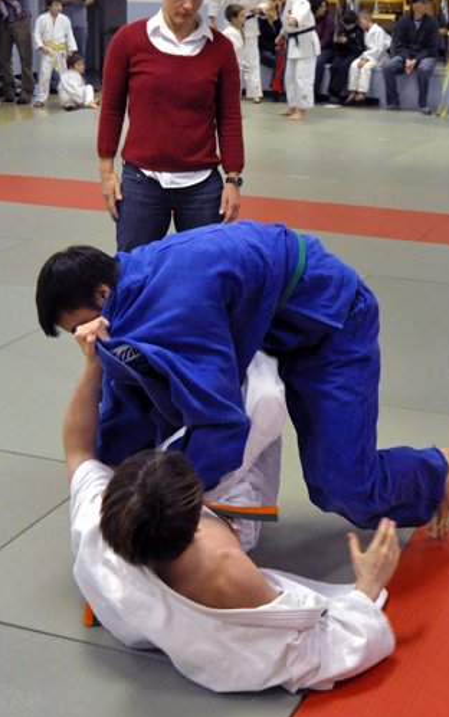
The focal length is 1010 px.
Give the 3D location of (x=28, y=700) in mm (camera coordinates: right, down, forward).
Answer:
(-437, 761, 2234)

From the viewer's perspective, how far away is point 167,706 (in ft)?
7.33

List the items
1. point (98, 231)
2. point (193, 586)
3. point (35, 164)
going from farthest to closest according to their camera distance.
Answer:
point (35, 164), point (98, 231), point (193, 586)

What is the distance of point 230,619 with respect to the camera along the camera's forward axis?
84.8 inches

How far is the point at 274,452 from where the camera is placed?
2.71m

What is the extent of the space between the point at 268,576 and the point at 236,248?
0.82 meters

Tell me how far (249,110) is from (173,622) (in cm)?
1227

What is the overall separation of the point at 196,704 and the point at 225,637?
186 mm

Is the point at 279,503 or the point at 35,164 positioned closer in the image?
the point at 279,503

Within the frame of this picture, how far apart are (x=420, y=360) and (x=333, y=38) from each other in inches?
439

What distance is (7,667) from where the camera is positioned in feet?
7.71

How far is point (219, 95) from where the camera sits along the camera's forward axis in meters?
3.96

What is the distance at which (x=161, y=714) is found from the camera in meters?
2.21

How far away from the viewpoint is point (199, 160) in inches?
154

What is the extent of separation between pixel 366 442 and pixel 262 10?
12304 millimetres

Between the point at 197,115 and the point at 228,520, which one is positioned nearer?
the point at 228,520

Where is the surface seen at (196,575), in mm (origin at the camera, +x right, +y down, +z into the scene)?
(-60, 464, 2161)

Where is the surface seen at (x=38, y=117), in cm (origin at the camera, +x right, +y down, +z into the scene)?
(-232, -299, 1261)

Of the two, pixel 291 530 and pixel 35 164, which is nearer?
pixel 291 530

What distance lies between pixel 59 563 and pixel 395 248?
4223 millimetres

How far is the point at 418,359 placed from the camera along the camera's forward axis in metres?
4.54

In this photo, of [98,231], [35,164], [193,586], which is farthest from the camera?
[35,164]

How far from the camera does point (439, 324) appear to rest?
16.5 ft
